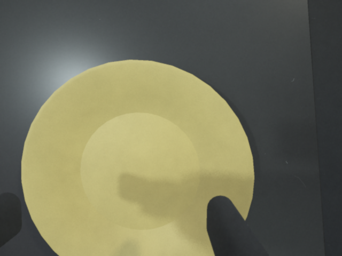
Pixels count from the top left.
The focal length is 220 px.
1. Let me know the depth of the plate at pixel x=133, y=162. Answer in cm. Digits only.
19.1
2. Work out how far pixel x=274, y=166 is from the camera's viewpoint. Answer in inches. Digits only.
7.5
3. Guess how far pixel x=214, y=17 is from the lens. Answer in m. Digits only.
0.181
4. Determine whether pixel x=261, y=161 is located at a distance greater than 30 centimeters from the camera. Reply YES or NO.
NO
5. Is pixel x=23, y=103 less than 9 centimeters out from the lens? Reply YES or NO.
NO
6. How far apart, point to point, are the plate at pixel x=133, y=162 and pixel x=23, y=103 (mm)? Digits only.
110
